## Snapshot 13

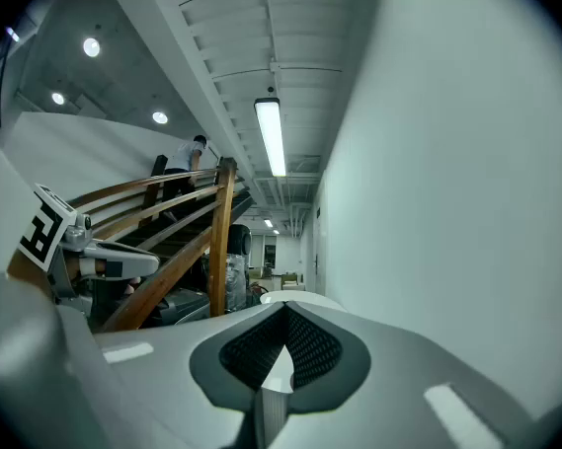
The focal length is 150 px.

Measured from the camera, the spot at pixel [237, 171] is 210 cm away.
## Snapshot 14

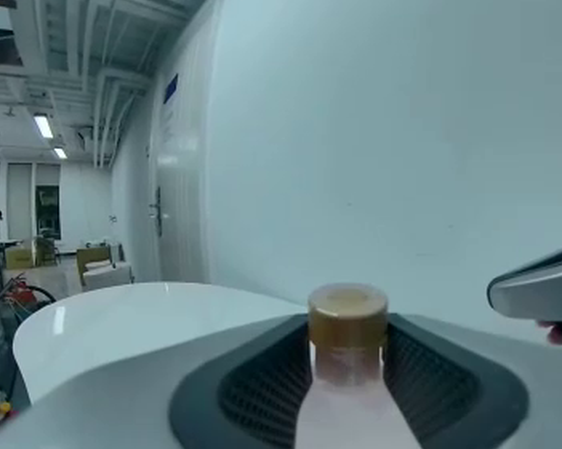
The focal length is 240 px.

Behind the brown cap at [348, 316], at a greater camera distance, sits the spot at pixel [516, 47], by 10 cm.
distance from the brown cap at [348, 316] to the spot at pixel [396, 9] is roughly 53 cm
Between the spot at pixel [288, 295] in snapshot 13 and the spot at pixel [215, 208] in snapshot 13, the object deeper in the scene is the spot at pixel [215, 208] in snapshot 13.
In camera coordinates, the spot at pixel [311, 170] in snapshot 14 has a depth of 52 cm.
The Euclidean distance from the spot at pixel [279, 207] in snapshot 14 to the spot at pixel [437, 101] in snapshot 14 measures 43 cm.
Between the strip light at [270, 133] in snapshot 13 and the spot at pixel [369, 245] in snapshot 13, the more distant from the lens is the strip light at [270, 133] in snapshot 13.
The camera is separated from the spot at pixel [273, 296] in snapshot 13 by 117 cm.
